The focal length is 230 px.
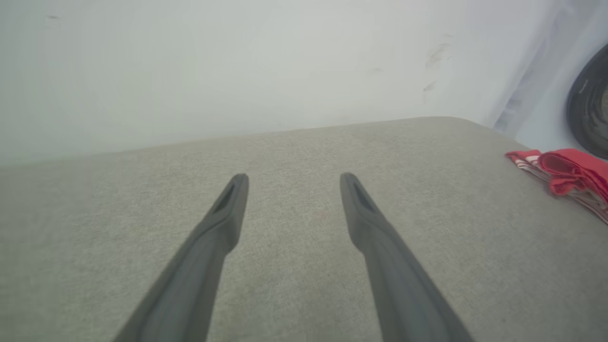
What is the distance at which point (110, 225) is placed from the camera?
0.210 meters

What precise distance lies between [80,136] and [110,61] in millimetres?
161

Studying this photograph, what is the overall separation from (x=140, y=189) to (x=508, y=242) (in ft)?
1.309

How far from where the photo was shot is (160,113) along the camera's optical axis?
466mm

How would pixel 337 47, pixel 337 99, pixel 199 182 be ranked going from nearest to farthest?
pixel 199 182, pixel 337 47, pixel 337 99

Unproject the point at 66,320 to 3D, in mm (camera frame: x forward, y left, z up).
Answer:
(144, 158, -106)

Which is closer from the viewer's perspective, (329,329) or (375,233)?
(375,233)

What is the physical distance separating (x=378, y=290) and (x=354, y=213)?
1.02 inches

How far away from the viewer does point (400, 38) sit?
0.583 meters

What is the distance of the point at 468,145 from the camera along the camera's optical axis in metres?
0.417

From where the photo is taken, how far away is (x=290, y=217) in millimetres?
236

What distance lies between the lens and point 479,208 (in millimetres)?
272

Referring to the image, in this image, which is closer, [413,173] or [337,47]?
[413,173]

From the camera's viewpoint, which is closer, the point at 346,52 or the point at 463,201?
the point at 463,201

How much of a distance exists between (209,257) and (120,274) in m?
0.165

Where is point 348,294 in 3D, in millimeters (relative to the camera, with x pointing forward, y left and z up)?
(177, -35, -101)

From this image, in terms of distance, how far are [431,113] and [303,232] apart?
0.733 meters

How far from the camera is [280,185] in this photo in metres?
0.278

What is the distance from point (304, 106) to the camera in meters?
0.580

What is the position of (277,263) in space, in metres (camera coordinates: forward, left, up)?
(0.193, 0.021, -0.083)

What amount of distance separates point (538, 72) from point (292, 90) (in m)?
0.836

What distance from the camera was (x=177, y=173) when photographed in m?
0.285

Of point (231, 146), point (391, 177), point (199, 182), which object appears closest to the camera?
point (199, 182)
